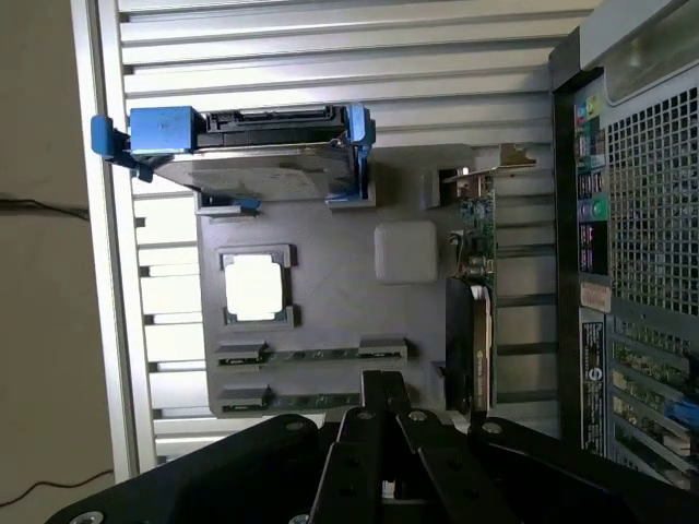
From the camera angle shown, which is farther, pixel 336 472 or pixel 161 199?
pixel 161 199

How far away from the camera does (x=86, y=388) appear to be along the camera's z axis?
1319 millimetres

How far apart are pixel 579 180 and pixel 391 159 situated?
140mm

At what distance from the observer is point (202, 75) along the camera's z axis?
0.34m

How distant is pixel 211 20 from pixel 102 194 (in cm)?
16.4

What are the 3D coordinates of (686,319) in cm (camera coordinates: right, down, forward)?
(17.3, 2.7, 21.8)

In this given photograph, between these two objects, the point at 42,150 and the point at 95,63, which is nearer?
the point at 95,63

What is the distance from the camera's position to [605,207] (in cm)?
28.4

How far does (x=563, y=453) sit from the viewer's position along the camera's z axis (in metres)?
0.09

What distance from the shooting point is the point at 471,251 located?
272mm

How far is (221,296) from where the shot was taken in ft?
1.12

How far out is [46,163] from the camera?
127.8 cm

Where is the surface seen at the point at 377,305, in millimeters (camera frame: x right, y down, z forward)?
(23, 30, 337)

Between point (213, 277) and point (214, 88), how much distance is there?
0.15 meters

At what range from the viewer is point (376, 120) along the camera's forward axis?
341mm

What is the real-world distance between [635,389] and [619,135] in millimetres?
168

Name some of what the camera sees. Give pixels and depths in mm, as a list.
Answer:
- holder clips (383,349): 319 mm
- upright expansion card (477,296): 261 mm
- hard drive (262,175): 230 mm
- processor chip (259,292): 326 mm
- gray parts tray (328,229): 335 mm
- white block (406,252): 195 mm

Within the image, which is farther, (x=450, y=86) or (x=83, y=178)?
(x=83, y=178)
